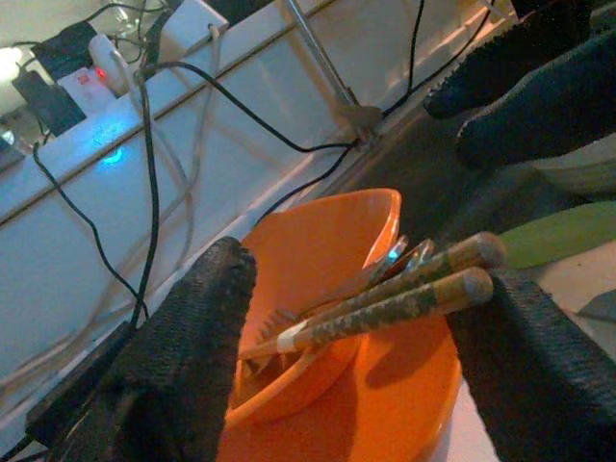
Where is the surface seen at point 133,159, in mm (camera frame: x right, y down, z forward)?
(-211, -88, 458)

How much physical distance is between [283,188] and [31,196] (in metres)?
0.30

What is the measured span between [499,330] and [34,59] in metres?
0.59

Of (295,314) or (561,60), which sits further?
(295,314)

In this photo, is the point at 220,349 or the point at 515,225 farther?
the point at 515,225

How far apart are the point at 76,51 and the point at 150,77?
0.10 meters

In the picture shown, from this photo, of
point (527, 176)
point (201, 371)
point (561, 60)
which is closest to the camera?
point (201, 371)

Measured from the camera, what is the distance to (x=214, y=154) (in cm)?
51.1

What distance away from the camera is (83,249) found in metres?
0.44

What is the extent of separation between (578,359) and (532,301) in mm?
12

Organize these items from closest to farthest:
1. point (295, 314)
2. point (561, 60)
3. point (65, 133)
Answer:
point (561, 60)
point (295, 314)
point (65, 133)

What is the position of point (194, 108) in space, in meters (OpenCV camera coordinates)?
(-0.148, -0.159, 0.492)

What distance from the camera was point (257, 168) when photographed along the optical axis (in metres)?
0.55

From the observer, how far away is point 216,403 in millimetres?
72

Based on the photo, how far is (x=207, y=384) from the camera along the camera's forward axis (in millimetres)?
68

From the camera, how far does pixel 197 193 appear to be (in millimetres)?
504

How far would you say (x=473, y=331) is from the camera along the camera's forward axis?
0.267ft

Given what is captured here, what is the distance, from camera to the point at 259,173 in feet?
1.79

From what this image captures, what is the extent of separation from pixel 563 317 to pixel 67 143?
492 mm

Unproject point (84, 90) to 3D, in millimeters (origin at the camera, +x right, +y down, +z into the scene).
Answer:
(-283, -178, 480)

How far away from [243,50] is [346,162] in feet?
0.67

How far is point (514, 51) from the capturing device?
0.18 meters

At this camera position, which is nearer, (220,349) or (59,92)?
(220,349)
